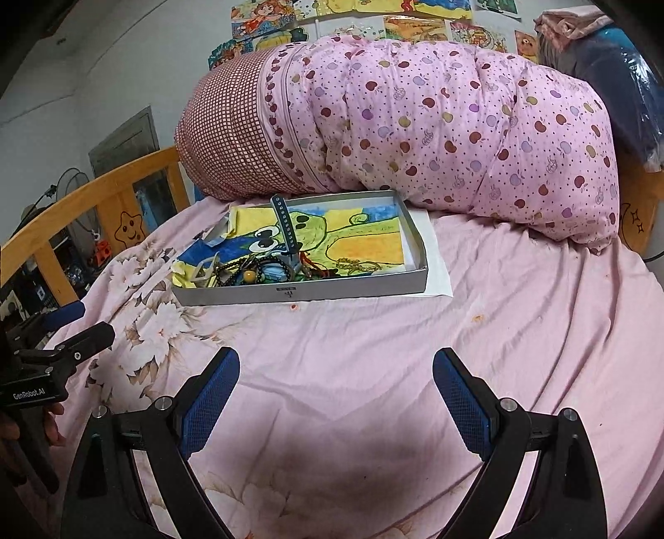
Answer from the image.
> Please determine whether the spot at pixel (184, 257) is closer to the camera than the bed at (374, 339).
no
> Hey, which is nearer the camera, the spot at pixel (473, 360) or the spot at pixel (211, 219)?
the spot at pixel (473, 360)
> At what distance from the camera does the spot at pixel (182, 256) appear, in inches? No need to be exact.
approx. 14 in
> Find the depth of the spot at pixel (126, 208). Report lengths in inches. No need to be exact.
approx. 17 in
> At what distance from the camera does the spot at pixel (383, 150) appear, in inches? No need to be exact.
approx. 15 in
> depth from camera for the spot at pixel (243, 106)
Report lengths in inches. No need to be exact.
approx. 16 in
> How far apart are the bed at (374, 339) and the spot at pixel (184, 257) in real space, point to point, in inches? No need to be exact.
approx. 12 in
